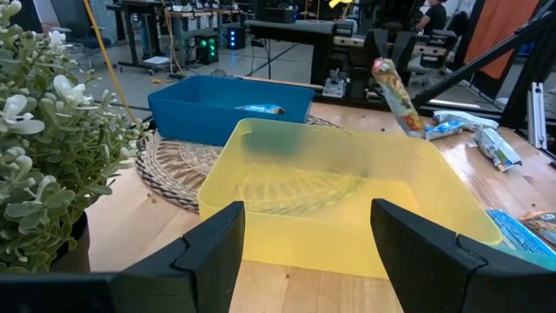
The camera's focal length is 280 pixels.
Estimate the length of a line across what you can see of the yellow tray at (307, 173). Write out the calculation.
Actual size ≈ 25.7 cm
Edges: (203, 185), (488, 217)
Apparent size = √((488 - 203)² + (217 - 185)²) = 287 px
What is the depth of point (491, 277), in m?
0.053
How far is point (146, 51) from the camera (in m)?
4.598
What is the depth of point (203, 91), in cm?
60.6
